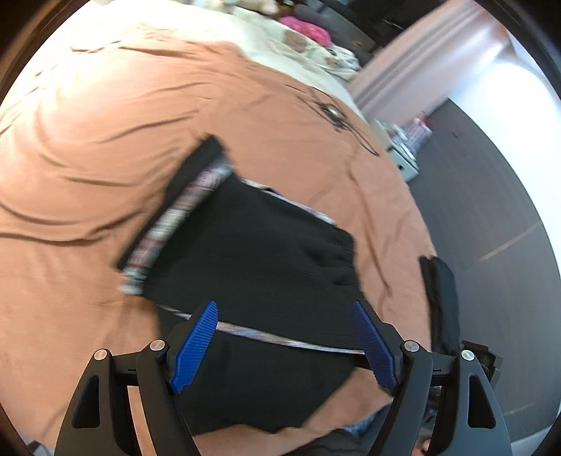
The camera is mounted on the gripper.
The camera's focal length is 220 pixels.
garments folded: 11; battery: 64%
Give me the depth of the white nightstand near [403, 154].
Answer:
128.5cm
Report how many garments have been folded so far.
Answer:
11 garments
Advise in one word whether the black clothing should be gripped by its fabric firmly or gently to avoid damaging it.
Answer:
Gently
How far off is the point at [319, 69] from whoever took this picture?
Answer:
93.2cm
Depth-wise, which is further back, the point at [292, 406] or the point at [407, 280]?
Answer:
the point at [407, 280]
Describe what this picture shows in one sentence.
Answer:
A gripper with blue-tipped black fingers is held above a black garment with pale stripes, spread out on a bed with a wrinkled orange sheet.
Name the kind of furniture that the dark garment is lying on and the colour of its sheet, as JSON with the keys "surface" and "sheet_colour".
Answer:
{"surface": "bed", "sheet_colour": "orange"}
